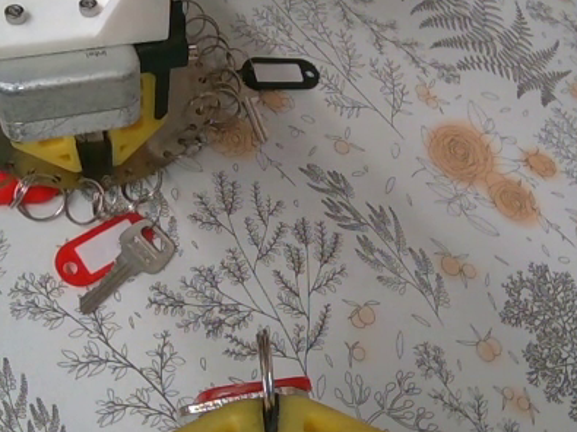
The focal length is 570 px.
1. Guess how far the surface at [327, 229] is from the lens. Answer in a sentence.
The camera sees the surface at [327, 229] at a depth of 12.0 inches.
2. is the camera less than 6 inches away from the surface at [208, 19]
No
3. As seen in the photo, which lies farther from the camera: the surface at [214, 45] or the surface at [354, 375]? Answer in a sentence.
Ranking the surface at [214, 45] and the surface at [354, 375] by depth, the farther comes out as the surface at [214, 45].
4. How much distance lies between the surface at [354, 375] and the surface at [320, 384], point to point? Answer in a sentence.
Measured in 3D, the distance from the surface at [354, 375] to the surface at [320, 384] is 0.7 inches.
5. So how far is the surface at [203, 361] from the surface at [9, 88]? Answer in a sentence.
The 3D distance between the surface at [203, 361] and the surface at [9, 88] comes to 6.0 inches.
6. What is the distance between the camera and the surface at [9, 88]? Answer in a sentence.
The camera is separated from the surface at [9, 88] by 5.8 inches.
7. Estimate how far from the lens the surface at [203, 361] is. Answer in a sentence.
The surface at [203, 361] appears at a camera distance of 10.2 inches.
8. What depth would a depth sensor at the camera report for the surface at [320, 384]? Answer in a sentence.
In this image, the depth of the surface at [320, 384] is roughly 10.6 inches.
